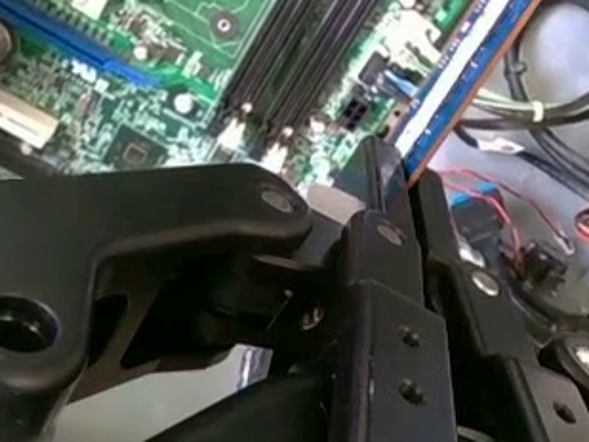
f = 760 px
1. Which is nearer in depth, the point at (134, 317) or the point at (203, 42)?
the point at (134, 317)
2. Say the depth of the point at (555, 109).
0.274 meters
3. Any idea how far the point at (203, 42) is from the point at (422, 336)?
0.251 meters
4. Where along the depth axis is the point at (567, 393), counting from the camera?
0.094 meters
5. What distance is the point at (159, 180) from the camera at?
0.103 meters
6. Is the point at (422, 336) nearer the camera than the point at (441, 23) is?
yes
